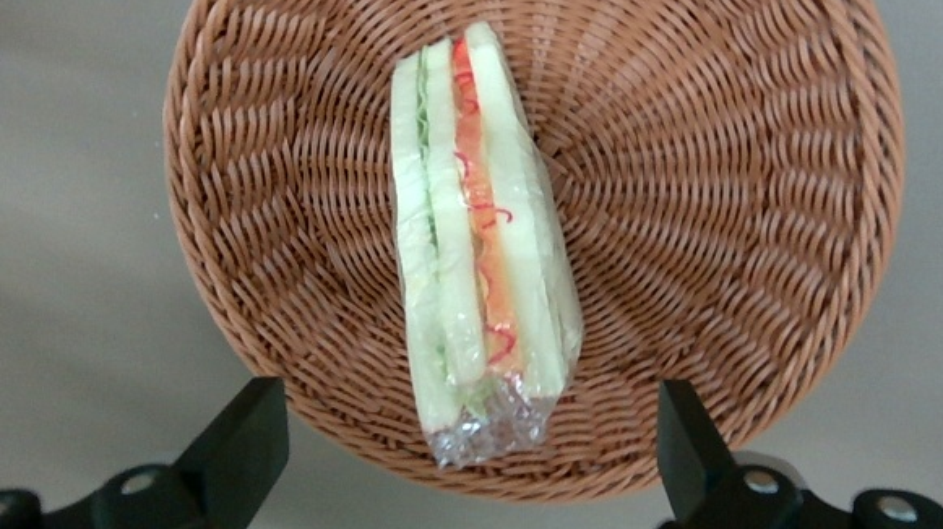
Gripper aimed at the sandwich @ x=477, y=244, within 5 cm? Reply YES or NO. YES
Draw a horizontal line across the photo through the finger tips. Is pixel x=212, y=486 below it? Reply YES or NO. YES
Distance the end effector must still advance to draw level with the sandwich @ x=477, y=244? 5 cm
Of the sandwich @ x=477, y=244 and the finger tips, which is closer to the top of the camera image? the sandwich @ x=477, y=244
